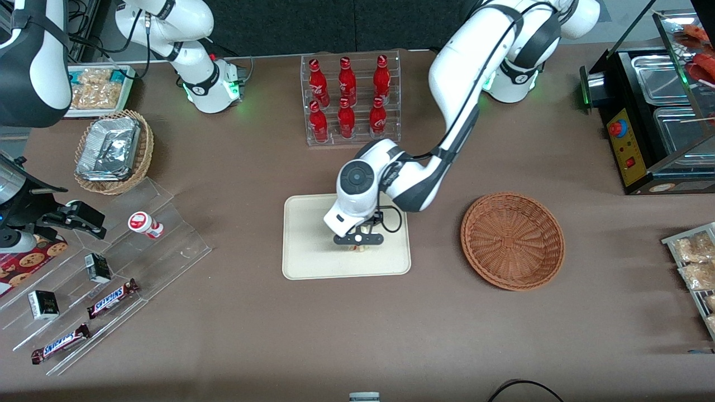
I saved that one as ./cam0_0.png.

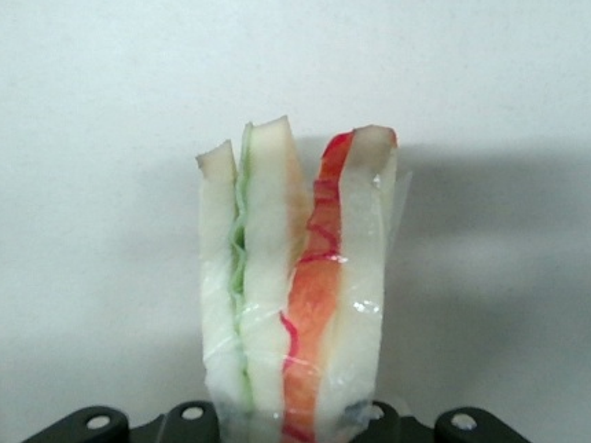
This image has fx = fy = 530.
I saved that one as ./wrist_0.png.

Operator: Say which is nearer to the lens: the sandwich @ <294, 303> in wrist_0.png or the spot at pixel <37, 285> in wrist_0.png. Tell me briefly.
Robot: The sandwich @ <294, 303> in wrist_0.png, I think.
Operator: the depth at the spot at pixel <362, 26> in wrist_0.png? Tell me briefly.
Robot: Estimated at 186 mm.
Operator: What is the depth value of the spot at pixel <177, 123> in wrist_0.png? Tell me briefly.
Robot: Estimated at 198 mm.
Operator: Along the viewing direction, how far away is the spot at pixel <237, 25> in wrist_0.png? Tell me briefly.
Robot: Roughly 189 mm.
